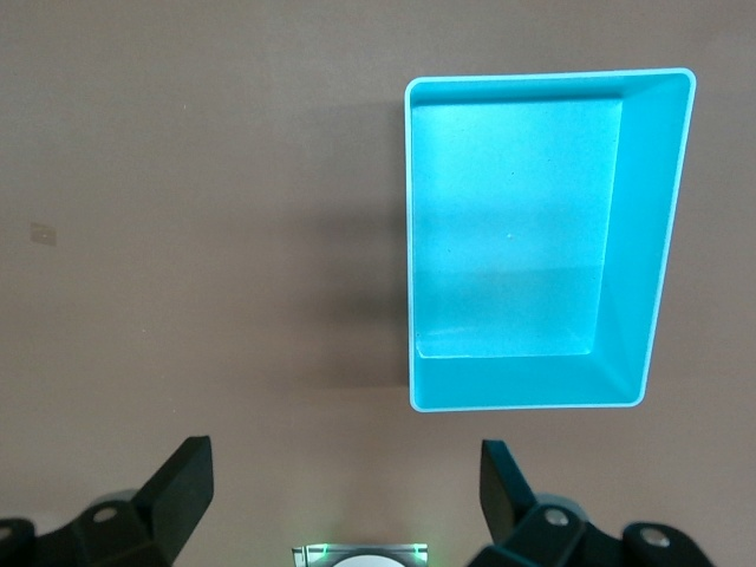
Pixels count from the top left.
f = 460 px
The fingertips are 0.376m off the table.
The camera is 0.513m above the table.
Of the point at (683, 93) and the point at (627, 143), the point at (627, 143) is lower.
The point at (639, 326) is 0.083m above the table.
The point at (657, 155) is 0.068m above the table.
